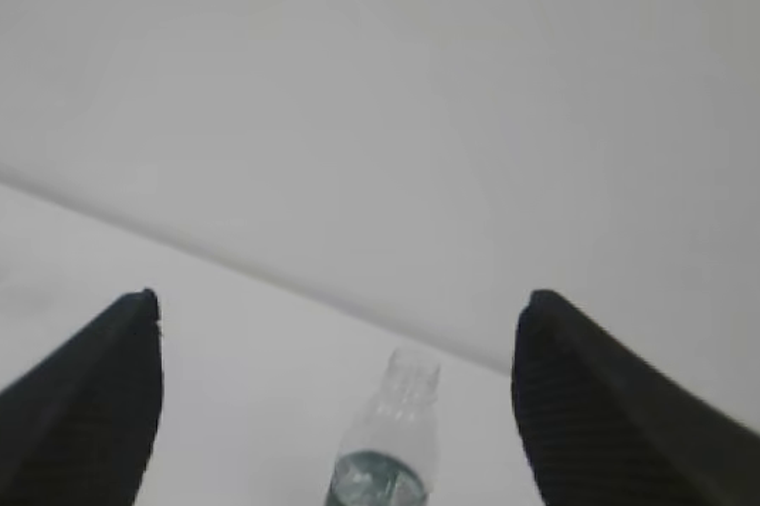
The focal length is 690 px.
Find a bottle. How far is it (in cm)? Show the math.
Pixel: (384, 474)
Endpoints: (345, 438), (436, 463)
Size in the image = √((436 − 345)² + (463 − 438)²) = 94 px
True size ≈ 5.5 cm
Depth = focal length × true size ÷ size in the image = 690 × 5.5 ÷ 94 = 40.4 cm
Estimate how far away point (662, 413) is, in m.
0.086
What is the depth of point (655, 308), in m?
0.637
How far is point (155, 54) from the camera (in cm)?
71.2
